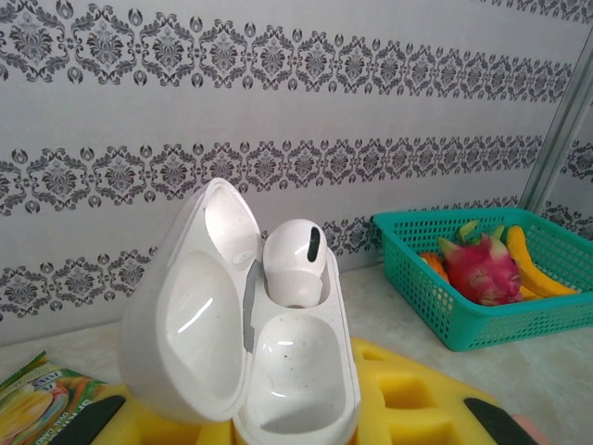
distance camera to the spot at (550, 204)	77.9 centimeters.
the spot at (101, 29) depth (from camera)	34.8 centimeters.
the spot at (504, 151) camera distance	70.8 centimeters.
